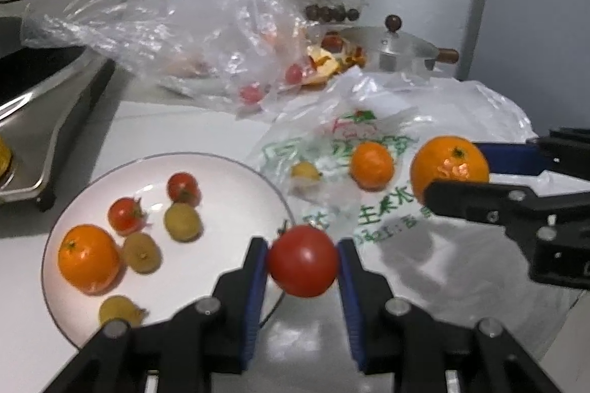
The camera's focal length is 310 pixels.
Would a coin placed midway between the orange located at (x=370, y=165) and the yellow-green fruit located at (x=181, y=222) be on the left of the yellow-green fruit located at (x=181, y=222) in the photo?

No

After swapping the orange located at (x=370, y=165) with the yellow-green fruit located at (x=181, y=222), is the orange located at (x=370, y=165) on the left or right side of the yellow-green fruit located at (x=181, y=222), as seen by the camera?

Left

